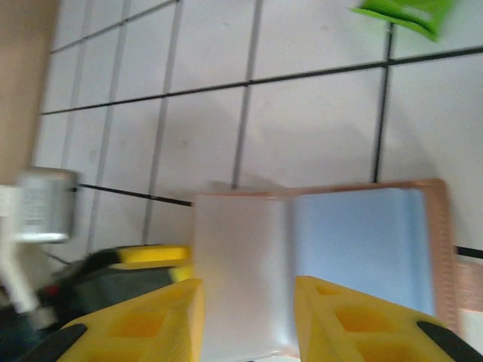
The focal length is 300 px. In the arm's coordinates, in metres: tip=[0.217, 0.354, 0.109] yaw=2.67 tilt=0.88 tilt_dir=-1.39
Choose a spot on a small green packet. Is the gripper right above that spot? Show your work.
Small green packet: at (421, 15)
Where the gripper would land: (344, 269)
Gap right in the picture ≈ 0.054 m
Gap up in the picture ≈ 0.127 m
Picture right, in the arm's axes = (cos(yaw), sin(yaw)) = (cos(2.67), sin(2.67)) = (-0.891, 0.454)
Picture up, in the arm's axes = (-sin(yaw), cos(yaw)) = (-0.454, -0.891)
Move = gap right × picture right + gap up × picture up = 0.054 × (-0.891, 0.454) + 0.127 × (-0.454, -0.891) = (-0.106, -0.089) m
Goal = tip + move = (0.217, 0.354) + (-0.106, -0.089) = (0.111, 0.265) m
Distance to move = √((-0.106)² + (-0.089)²) = 0.138 m
Lined up (within 0.02 m)? 0.138 ≥ 0.02, so no
